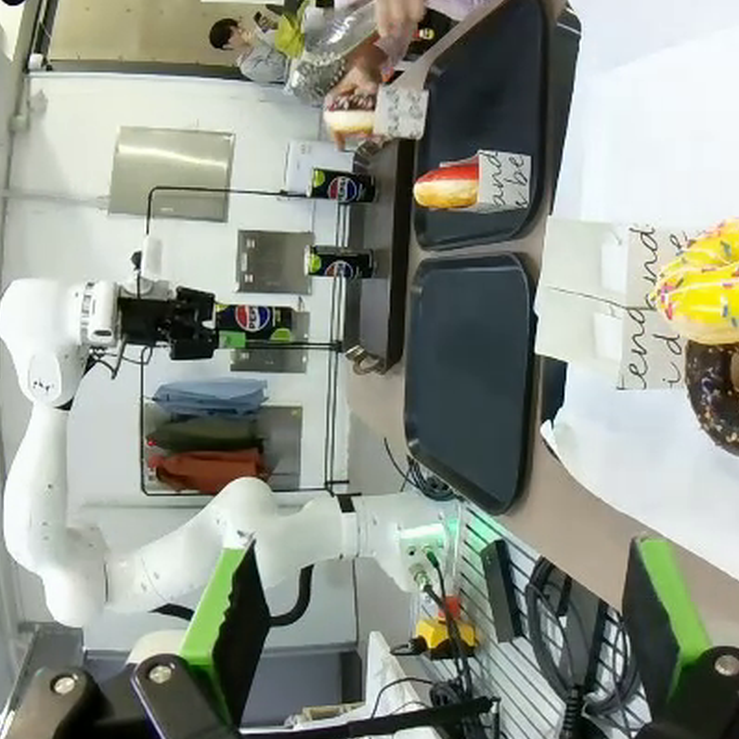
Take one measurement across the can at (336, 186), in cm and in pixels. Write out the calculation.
Actual span ≈ 9.6 cm
Edge pixels: (312, 182), (373, 192)
Span in the image = √((373 − 312)² + (192 − 182)²) = 62 px
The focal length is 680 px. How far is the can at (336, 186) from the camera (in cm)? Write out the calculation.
Distance = focal length × actual span / span in the image = 680 × 9.6 / 62 = 105.3 cm
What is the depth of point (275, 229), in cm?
464.8
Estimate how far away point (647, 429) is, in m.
0.438
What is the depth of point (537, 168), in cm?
57.7
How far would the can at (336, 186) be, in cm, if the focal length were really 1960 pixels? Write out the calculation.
Distance = focal length × actual span / span in the image = 1960 × 9.6 / 62 = 303.5 cm
